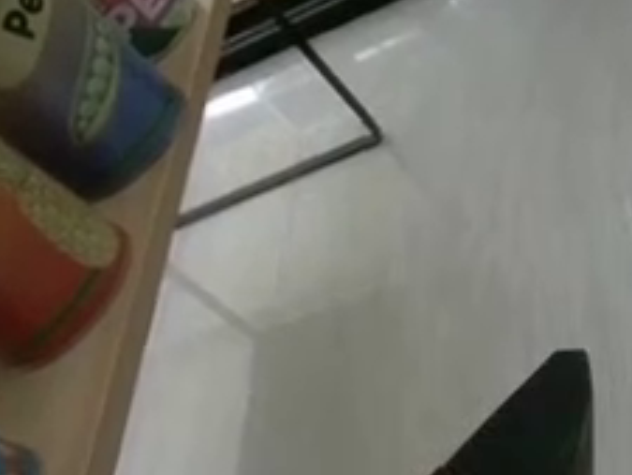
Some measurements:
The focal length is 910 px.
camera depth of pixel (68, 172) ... 39.3 cm
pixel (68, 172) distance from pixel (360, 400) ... 17.2 cm
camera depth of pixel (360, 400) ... 46.2 cm
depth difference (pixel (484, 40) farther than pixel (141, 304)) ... 22.3 cm
